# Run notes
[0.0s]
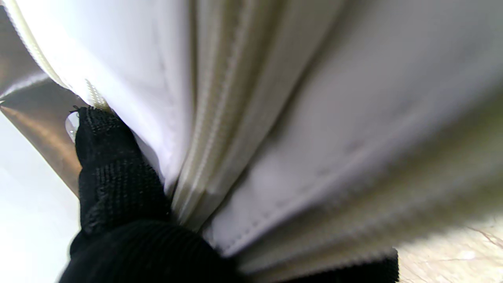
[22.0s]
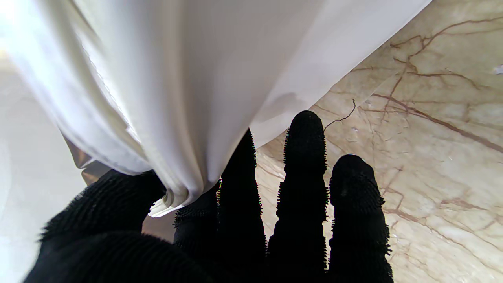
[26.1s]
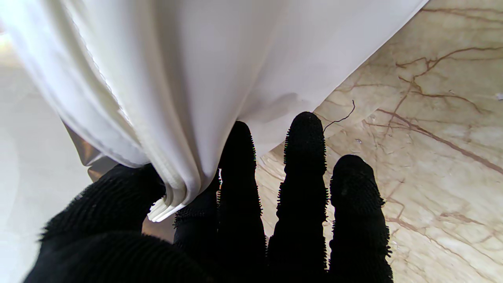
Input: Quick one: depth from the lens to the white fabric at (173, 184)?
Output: 92 mm.
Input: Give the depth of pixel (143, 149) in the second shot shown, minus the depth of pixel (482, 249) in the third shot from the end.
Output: -61 mm.
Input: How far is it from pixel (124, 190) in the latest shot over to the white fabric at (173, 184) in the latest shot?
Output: 21 mm.
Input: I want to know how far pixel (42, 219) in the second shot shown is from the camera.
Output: 393 mm.
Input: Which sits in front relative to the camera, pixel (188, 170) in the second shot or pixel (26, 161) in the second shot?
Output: Pixel (188, 170) in the second shot.
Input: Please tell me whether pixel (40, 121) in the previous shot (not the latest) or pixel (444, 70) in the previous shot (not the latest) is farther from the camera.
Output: Pixel (40, 121) in the previous shot (not the latest).
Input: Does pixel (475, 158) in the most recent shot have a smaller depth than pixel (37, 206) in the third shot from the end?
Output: Yep.
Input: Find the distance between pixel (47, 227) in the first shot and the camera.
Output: 332 mm.
